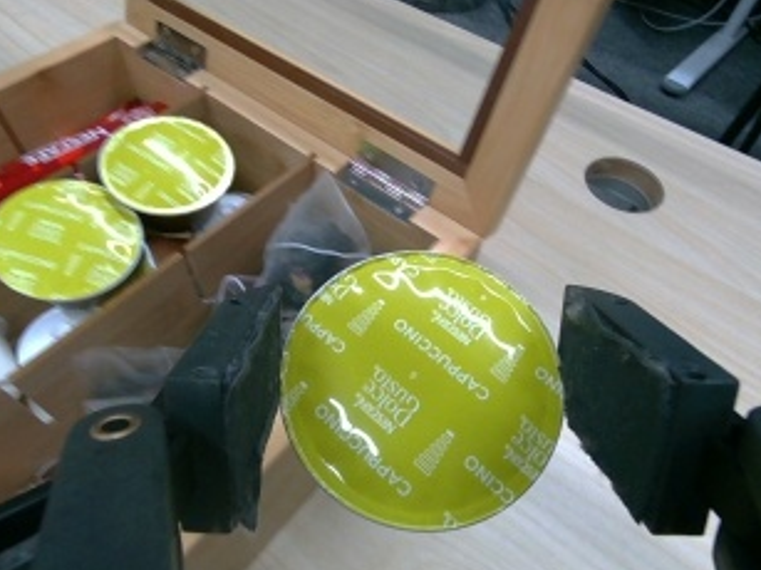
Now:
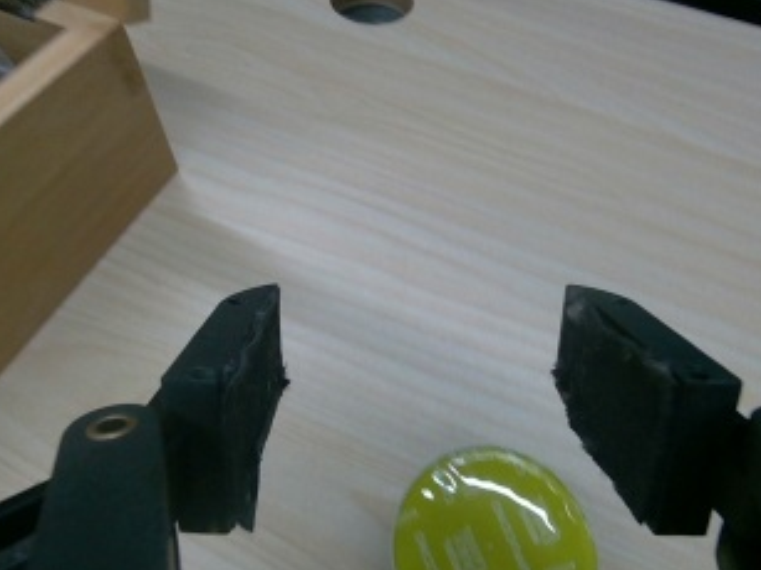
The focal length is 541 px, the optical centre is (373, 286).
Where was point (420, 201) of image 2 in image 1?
hidden
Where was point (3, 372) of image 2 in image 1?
[296, 512]
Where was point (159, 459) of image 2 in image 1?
on the gripper
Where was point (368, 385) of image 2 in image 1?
out of view
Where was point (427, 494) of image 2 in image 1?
out of view
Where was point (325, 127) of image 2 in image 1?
hidden
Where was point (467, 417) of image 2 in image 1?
out of view
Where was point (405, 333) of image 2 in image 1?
[664, 567]
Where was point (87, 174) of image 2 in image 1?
hidden
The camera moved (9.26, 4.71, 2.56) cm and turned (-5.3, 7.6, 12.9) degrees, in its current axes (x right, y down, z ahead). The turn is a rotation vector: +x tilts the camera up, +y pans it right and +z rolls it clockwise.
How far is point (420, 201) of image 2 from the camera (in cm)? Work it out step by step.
Match in image 1: hidden, so can't triangulate
Depth ≈ 24.2 cm
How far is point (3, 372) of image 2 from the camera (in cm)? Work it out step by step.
Match in image 1: (296, 512)
Lens distortion: small
With the camera's turn undone = (296, 512) rotated by (5.3, -7.6, -12.9) degrees = (272, 479)
Parallax in x = 272 − 3 = 269 px
Pixels from centre = 272 − 373 = -101 px
Depth = (focal length × move right − pixels from centre × move ahead) ÷ parallax = (541 × 9.26 − (-101) × 2.56) ÷ 269 = (5009.66 − (-258.56)) ÷ 269 = 5268.22 ÷ 269 = 19.6 cm
